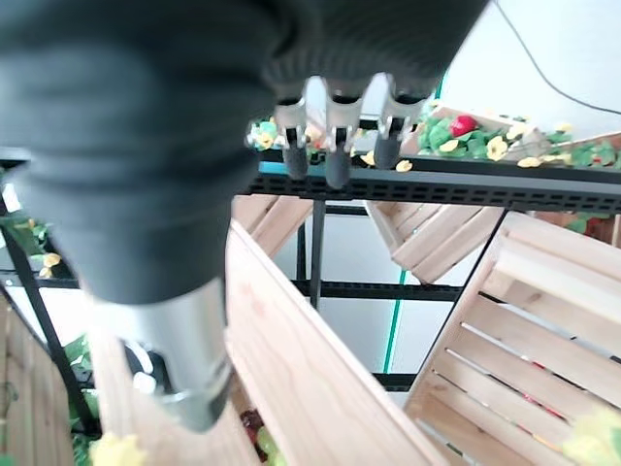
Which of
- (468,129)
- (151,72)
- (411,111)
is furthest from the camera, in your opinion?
(468,129)

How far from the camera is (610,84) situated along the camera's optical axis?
105.2 cm

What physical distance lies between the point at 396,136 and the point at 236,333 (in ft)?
0.569

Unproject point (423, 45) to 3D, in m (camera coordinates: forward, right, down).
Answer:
(0.072, 0.030, -0.047)

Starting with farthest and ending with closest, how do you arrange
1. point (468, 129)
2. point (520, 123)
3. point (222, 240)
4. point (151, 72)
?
point (468, 129)
point (520, 123)
point (222, 240)
point (151, 72)

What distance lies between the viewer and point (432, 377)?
0.642 m

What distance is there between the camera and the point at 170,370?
0.216 feet

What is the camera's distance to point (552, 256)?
33.3cm

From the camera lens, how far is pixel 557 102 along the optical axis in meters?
1.185

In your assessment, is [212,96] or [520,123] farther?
[520,123]

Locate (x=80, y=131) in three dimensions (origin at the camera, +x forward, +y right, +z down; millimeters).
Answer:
(43, -30, -16)

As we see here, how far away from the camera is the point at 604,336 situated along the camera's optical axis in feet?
1.349

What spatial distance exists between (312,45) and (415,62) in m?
0.032

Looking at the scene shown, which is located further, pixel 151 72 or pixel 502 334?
pixel 502 334

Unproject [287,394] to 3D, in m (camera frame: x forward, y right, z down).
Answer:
(0.194, -0.005, 0.093)

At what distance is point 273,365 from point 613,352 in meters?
0.492

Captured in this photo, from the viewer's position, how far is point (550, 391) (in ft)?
1.590

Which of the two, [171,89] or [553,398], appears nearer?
[171,89]

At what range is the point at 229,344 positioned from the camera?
0.224 m

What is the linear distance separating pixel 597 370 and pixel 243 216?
65.4 cm

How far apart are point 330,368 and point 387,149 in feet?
0.478

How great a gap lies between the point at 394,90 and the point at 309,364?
6.75 inches

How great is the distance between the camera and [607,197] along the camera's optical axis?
403 millimetres
